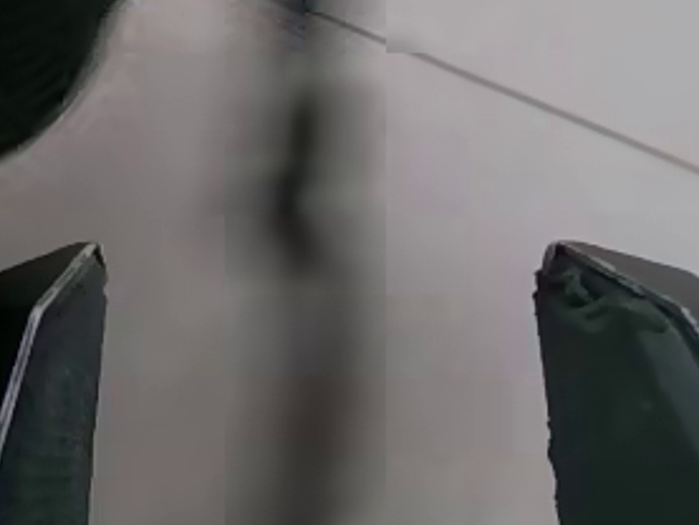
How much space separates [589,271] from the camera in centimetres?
9.3

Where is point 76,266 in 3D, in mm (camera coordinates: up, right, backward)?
(0, -23, -84)

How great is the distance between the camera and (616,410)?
84 millimetres

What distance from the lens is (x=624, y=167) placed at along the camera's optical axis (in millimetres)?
186

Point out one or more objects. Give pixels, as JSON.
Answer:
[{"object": "blurred cord", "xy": [301, 124]}]

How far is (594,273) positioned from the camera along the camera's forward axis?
0.09 meters

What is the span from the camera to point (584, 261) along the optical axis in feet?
0.31

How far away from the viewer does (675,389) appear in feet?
0.25

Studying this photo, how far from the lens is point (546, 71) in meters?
0.20

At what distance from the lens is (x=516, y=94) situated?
193 mm
